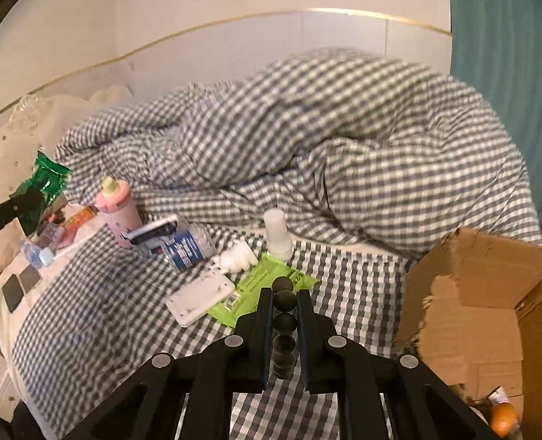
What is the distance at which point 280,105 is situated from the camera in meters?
0.326

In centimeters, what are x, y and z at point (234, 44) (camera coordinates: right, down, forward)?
(-21.0, -94.7, 100.4)

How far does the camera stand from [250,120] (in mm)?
346

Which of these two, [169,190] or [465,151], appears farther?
[169,190]

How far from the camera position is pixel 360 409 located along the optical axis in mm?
41

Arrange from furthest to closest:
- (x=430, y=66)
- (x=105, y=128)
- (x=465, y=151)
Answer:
(x=430, y=66)
(x=105, y=128)
(x=465, y=151)

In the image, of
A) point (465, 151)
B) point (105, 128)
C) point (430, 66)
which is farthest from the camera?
point (430, 66)

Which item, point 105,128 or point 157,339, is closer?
point 157,339

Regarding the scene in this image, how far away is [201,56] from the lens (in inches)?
42.95

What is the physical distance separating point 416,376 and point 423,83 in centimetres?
42.7

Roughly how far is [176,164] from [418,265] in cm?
44.6

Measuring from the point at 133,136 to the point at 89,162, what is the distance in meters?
0.179

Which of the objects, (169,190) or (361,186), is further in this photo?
(169,190)

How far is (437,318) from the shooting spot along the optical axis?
14.6 cm

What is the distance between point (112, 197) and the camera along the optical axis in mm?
407

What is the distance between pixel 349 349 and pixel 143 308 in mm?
384

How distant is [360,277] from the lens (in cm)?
36.2

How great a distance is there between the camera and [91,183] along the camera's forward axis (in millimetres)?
546

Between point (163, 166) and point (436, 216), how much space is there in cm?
51.0

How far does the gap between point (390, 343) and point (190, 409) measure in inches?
12.17

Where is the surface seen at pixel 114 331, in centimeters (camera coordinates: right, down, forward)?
(-26.7, 18.1, 30.1)

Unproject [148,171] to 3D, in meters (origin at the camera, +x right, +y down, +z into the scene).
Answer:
(-0.275, -0.111, 0.472)

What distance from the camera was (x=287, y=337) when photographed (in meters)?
0.120
